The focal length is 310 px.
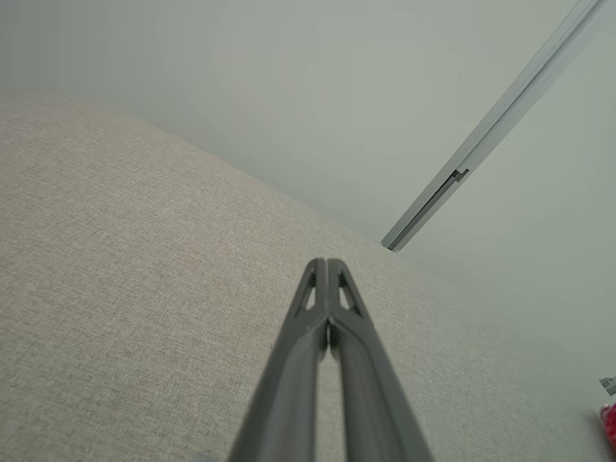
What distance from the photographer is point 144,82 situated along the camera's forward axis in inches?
25.44

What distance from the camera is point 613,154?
0.624m

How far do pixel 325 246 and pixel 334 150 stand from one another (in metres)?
0.363

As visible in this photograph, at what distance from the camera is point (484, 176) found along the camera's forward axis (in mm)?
693

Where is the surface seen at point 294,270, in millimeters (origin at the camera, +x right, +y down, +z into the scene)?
(-13, 39, 313)

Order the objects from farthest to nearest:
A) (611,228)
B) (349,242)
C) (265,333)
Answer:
(611,228) > (349,242) > (265,333)

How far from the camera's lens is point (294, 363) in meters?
0.065

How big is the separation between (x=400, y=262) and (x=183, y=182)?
1.008 feet

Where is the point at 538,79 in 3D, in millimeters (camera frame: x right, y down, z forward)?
(451, -299, 583)

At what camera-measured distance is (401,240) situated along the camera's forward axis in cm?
80.1

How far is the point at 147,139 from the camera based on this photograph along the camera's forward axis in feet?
1.264

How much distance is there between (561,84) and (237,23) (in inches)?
24.75

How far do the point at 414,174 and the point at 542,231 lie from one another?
372 millimetres

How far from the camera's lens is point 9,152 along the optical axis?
10.40 inches

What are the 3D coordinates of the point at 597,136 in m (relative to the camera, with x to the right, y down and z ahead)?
(0.615, -0.202, 0.613)

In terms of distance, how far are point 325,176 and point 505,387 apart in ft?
1.722

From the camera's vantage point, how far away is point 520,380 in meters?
0.356

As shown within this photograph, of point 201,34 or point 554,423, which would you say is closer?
point 554,423

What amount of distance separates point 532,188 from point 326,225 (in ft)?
1.843

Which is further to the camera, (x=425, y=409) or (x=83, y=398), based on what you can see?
(x=425, y=409)

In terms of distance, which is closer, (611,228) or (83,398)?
(83,398)

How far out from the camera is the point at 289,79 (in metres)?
0.622

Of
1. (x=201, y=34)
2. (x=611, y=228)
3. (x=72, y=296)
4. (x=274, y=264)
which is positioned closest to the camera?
(x=72, y=296)
